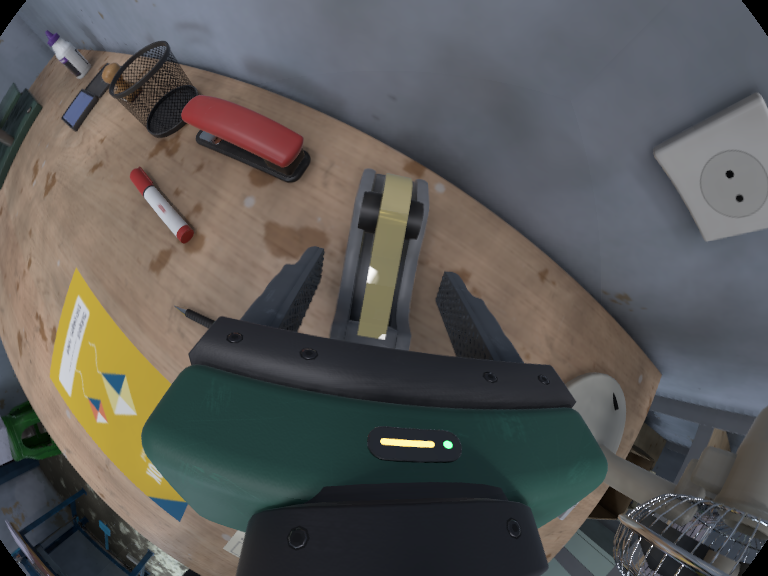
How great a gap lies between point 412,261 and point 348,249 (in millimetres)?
51

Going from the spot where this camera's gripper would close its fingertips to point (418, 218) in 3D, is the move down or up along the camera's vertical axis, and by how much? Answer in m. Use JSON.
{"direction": "up", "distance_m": 0.043}

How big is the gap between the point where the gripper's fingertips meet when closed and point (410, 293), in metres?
0.041

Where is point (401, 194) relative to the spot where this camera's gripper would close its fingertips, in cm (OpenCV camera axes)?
(1.3, -5.5, -0.5)

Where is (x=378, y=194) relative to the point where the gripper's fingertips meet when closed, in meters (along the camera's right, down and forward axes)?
(-0.003, -0.062, 0.015)

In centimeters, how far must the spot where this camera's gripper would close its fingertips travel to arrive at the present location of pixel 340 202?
10.3

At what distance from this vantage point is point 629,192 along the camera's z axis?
0.131 metres

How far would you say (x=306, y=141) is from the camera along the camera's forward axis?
24.9cm

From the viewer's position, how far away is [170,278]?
22.3 centimetres

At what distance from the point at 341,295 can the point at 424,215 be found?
8.8 cm

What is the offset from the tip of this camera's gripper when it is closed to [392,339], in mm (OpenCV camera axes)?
(7, 44, 5)

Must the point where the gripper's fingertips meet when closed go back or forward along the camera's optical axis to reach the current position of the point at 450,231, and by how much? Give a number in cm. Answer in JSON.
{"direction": "forward", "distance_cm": 7.3}

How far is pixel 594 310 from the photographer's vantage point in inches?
10.83

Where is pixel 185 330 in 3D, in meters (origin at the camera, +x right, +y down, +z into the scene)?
(-0.196, 0.042, 0.222)

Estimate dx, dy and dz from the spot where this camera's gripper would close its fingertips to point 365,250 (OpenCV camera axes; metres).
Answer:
(-0.014, -0.022, 0.040)

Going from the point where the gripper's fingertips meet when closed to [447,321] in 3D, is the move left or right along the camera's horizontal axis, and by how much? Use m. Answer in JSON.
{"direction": "right", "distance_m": 0.039}

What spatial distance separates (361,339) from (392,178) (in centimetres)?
11.6

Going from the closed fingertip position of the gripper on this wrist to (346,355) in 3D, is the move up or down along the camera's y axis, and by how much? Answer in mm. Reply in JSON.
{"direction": "down", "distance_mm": 26}

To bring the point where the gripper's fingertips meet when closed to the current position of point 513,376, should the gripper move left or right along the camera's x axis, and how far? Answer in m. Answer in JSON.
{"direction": "right", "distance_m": 0.040}

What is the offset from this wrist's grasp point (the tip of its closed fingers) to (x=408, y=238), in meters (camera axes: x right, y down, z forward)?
(0.020, -0.030, 0.024)
